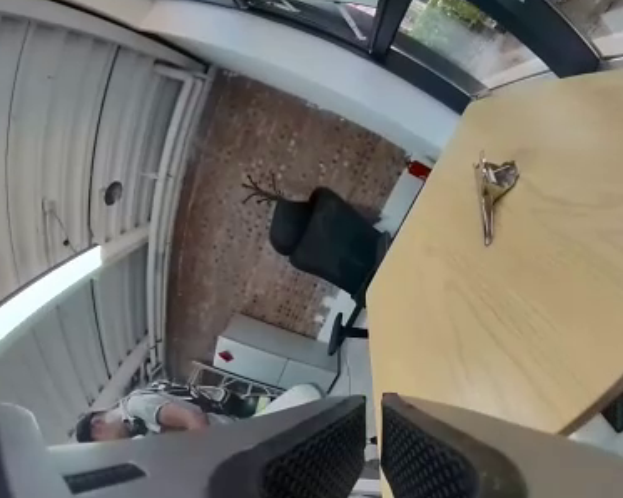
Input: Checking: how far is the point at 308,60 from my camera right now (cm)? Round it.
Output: 137 centimeters.
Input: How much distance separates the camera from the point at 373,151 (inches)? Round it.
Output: 100 inches.
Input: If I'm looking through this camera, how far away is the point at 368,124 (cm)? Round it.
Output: 210 centimeters.
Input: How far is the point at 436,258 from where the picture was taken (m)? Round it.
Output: 0.41 meters.
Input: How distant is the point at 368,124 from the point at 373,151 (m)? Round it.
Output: 0.47 meters.
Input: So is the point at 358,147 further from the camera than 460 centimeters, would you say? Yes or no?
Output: No.
